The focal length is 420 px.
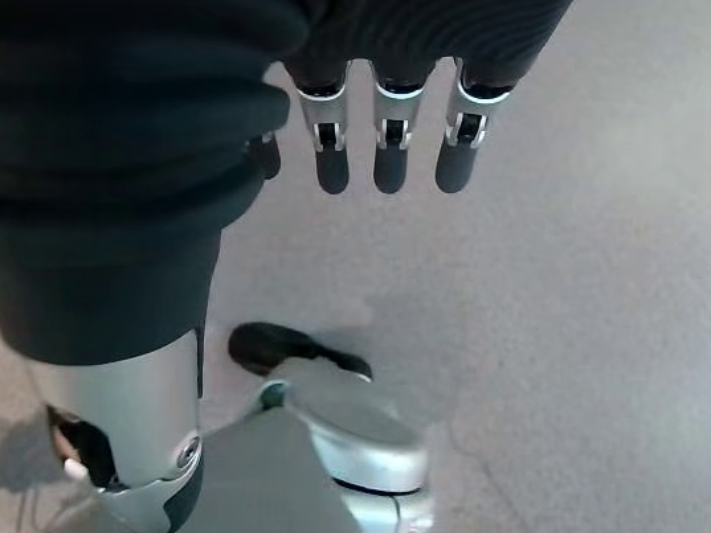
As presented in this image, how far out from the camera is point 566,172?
2.029 feet

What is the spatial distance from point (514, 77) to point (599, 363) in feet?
1.884

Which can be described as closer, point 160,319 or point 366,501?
point 160,319

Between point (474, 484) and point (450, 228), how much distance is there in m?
0.352

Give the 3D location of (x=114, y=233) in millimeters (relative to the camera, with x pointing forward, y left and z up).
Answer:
(59, 34, 5)

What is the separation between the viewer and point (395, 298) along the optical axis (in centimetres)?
59.5

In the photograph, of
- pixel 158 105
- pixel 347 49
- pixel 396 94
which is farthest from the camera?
pixel 396 94

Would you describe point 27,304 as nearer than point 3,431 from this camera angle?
Yes

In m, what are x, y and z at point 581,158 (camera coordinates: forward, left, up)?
(0.621, -0.329, 0.157)

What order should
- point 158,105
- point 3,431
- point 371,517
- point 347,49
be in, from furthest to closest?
point 3,431, point 371,517, point 347,49, point 158,105

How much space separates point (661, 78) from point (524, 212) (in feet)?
0.963

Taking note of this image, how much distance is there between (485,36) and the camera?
3.51 inches

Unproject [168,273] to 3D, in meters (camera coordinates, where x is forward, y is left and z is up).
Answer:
(0.068, 0.031, -0.001)

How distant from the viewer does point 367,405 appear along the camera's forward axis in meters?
0.309

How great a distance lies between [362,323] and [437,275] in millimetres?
128

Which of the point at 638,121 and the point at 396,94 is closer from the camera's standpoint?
the point at 396,94

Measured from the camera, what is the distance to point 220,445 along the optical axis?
195 millimetres

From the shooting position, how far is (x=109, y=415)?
7.9cm

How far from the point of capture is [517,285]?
0.595 meters

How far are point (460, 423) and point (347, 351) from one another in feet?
0.596

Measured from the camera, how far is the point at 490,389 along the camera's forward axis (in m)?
0.575

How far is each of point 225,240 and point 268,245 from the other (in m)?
0.063

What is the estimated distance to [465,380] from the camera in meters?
0.577
